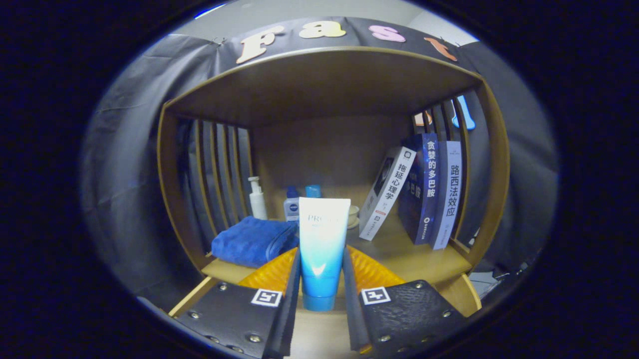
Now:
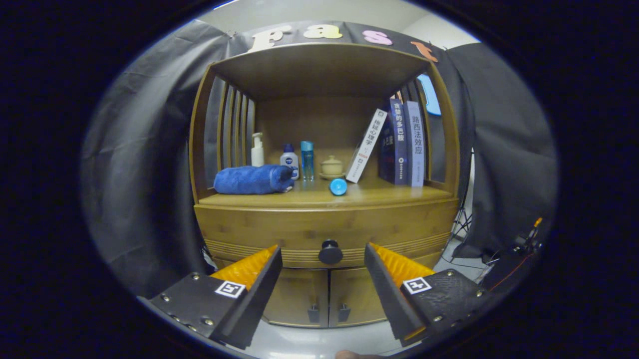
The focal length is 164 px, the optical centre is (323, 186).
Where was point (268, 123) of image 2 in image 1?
[267, 156]
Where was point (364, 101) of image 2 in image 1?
[383, 121]
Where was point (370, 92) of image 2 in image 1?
[391, 110]
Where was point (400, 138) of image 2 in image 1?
[430, 194]
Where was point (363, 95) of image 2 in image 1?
[382, 113]
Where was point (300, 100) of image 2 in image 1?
[303, 124]
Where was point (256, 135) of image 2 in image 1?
[253, 180]
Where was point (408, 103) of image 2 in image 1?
[448, 145]
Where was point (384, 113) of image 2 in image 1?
[412, 154]
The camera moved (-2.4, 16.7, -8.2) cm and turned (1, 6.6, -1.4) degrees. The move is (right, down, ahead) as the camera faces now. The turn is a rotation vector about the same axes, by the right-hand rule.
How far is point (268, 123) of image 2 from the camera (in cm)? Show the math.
Same point in image 1: (267, 156)
Lens distortion: too large to triangulate
Estimated depth ~ 56.1 cm
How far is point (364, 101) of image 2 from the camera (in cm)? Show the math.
Same point in image 1: (383, 121)
Lens distortion: too large to triangulate
Estimated depth ~ 54.9 cm
